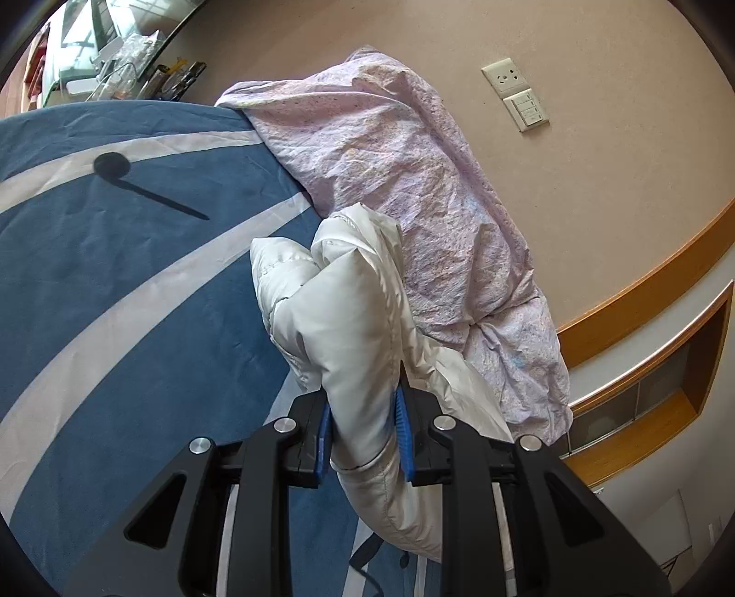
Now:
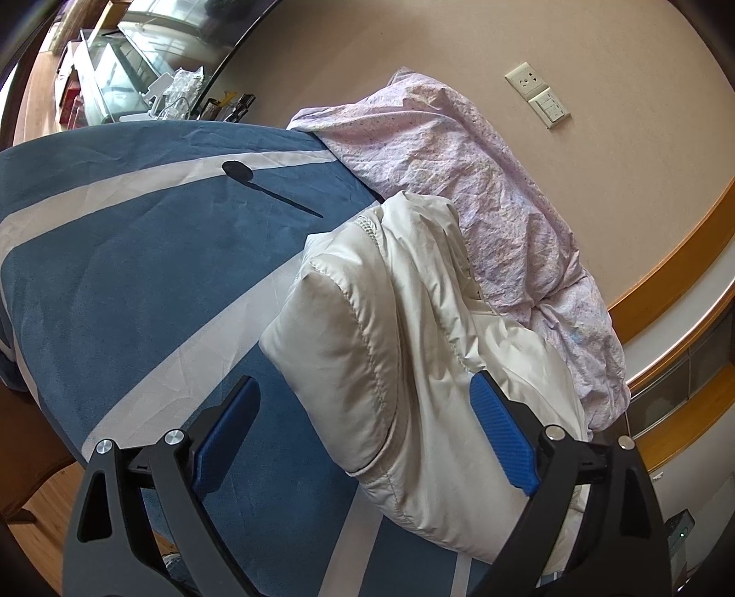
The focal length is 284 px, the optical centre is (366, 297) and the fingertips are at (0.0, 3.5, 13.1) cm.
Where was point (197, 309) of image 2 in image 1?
[26, 362]
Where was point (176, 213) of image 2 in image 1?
[21, 236]
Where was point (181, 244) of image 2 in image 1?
[18, 279]
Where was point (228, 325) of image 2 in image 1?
[53, 383]
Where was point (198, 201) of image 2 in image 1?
[49, 215]
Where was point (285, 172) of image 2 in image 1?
[178, 161]
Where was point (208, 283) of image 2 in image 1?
[38, 329]
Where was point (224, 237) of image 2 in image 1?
[64, 262]
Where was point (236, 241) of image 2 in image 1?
[76, 267]
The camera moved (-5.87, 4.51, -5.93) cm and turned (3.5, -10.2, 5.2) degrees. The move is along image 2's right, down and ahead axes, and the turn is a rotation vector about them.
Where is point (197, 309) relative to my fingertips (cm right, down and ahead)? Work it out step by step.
Match in image 1: (26, 362)
Lens distortion: too large to triangulate
Depth ≈ 13.9 cm
Right of the camera ≈ -9.5 cm
Down from the camera ≈ 0.6 cm
From the fingertips = (right, down, depth) − fingertips = (-9.5, 0.6, 13.9) − (0.0, 3.5, 13.1) = (-9.5, -2.9, 0.8) cm
Between the fingers? no
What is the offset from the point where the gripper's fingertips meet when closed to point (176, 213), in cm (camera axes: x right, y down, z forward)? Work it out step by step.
Match in image 1: (21, 236)
Lens distortion: noticeable, but triangulation still works here
With the camera's turn undone = (21, 236) rotated by (-3.5, 10.2, -5.2) degrees = (124, 286)
Shift in y = 286 − 213 = 73 px
Pixels from centre = 286 − 297 = -11 px
Depth = (focal length × move down − pixels from centre × move ahead) / shift = (284 × 4.51 − (-11) × (-5.93)) / 73 = (1280.84 − 65.23) / 73 = 1215.61 / 73 = 16.7 cm
Right of the camera ≈ -14.0 cm
Down from the camera ≈ -6.1 cm
From the fingertips = (right, down, depth) − fingertips = (-14.0, -6.1, 16.7) − (0.0, 3.5, 13.1) = (-14.0, -9.6, 3.6) cm
Between the fingers? no
